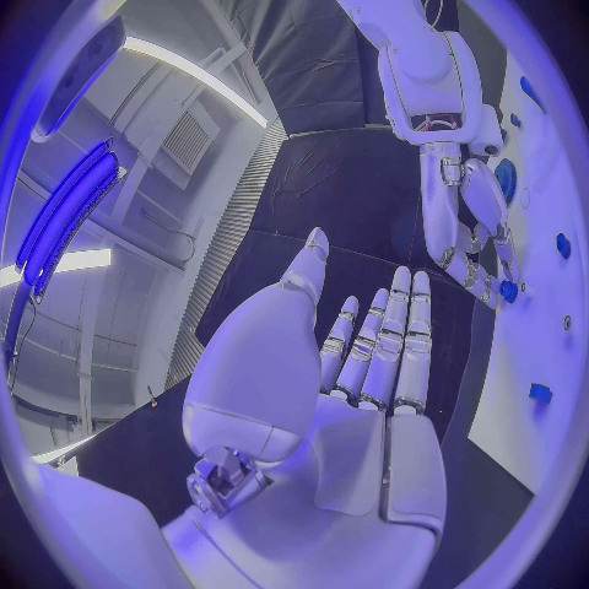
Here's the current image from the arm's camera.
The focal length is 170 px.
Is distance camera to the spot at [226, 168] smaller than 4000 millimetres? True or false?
True.
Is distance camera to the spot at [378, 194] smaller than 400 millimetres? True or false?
False.
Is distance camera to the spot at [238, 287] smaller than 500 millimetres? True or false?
False.
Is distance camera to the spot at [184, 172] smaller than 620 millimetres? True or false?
False.
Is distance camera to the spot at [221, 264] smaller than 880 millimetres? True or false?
False.
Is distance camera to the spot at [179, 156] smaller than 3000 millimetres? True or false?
True.
